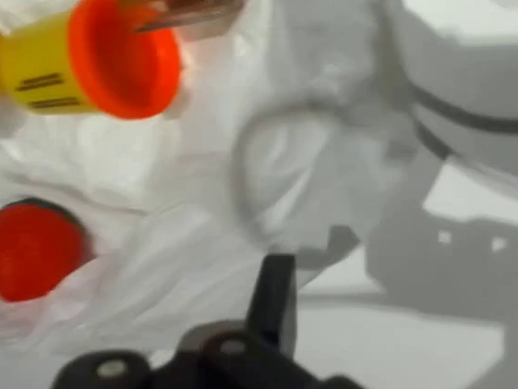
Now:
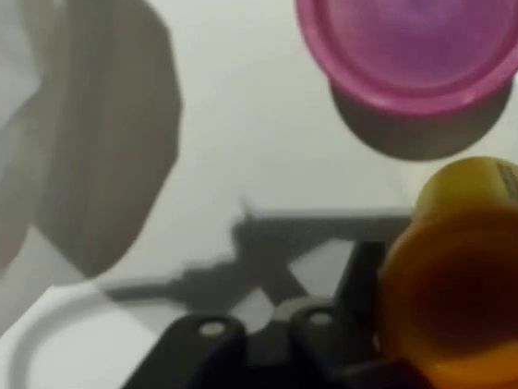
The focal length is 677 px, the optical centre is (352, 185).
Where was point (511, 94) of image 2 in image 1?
out of view
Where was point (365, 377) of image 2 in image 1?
on the gripper
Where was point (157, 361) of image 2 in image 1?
on the gripper
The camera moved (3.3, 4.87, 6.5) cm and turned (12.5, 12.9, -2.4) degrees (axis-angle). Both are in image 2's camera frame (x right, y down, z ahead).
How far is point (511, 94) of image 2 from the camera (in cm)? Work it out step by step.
In image 1: out of view, so can't triangulate
Estimated depth ~ 18.9 cm
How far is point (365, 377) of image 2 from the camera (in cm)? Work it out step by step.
In image 1: it moves with the camera, so can't triangulate
Estimated depth ~ 9.9 cm
